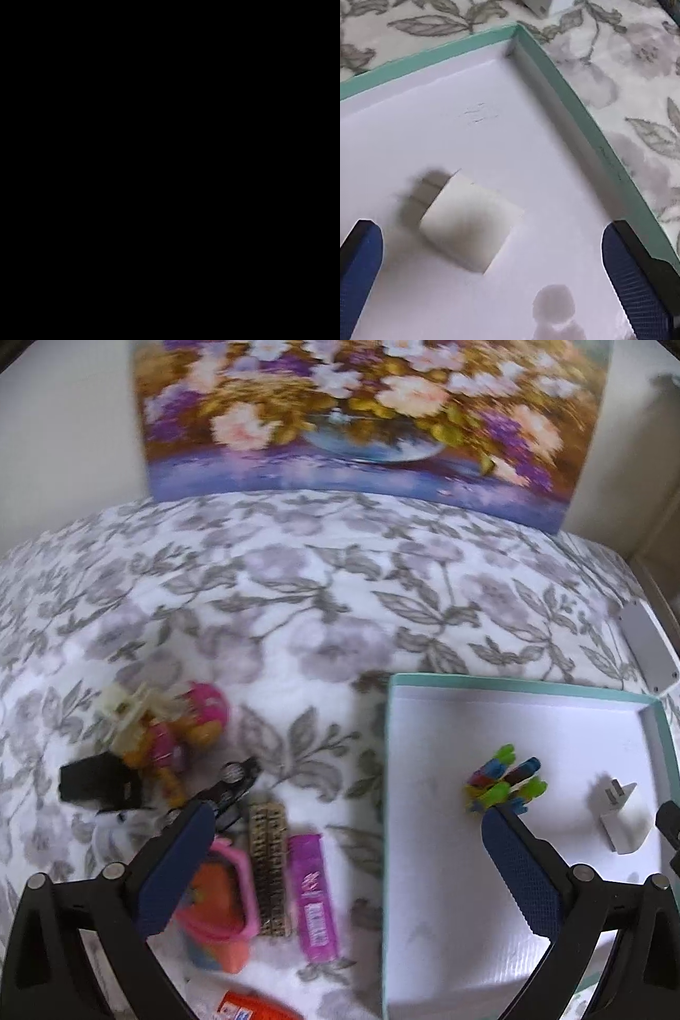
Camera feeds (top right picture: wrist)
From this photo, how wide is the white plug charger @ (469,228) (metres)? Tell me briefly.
Edge to edge, the white plug charger @ (469,228) spans 0.042 m.

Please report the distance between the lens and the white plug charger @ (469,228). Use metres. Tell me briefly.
In camera coordinates, the white plug charger @ (469,228) has a depth of 0.173 m.

